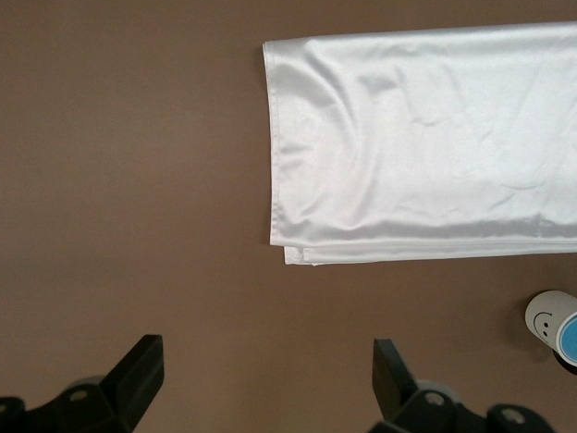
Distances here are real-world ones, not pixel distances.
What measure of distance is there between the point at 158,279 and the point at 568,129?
70.6cm

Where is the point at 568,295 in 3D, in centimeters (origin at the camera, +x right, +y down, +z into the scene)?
(46.1, 13.0, 58.0)

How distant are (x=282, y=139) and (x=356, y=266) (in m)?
0.242

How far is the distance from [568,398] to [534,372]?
0.265 ft

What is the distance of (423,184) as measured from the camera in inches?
22.53

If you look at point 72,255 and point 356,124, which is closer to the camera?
point 356,124

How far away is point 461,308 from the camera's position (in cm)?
60.6

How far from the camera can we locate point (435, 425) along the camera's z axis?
0.304ft

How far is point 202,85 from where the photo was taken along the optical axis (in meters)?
0.561

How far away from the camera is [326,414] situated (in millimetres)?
644

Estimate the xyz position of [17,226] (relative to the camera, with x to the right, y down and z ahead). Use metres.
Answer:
(-0.459, 0.016, 0.604)

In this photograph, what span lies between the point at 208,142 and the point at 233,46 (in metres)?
0.150

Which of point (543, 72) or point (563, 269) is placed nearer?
point (543, 72)

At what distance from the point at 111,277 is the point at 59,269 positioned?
9.1 centimetres

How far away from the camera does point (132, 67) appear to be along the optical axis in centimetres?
55.9

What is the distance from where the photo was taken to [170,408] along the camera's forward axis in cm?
65.1

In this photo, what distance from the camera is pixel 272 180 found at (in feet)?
1.903

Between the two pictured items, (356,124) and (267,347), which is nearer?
(356,124)

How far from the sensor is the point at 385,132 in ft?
1.846

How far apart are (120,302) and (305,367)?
1.127ft

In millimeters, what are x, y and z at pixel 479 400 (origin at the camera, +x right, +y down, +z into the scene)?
(344, 330, 633)
